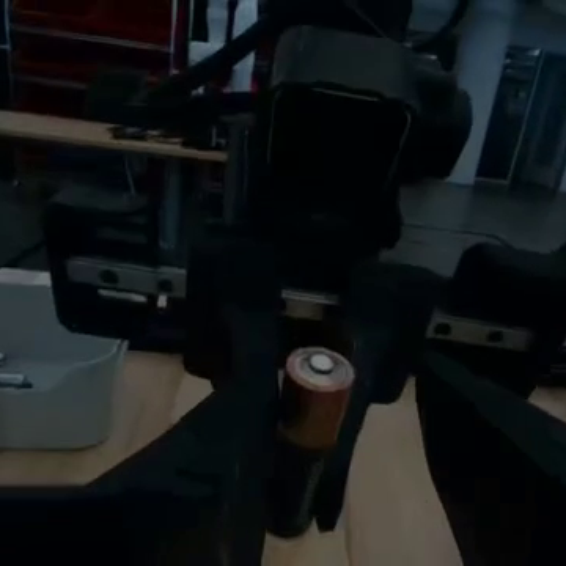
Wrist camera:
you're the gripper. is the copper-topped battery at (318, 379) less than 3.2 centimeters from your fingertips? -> Yep.
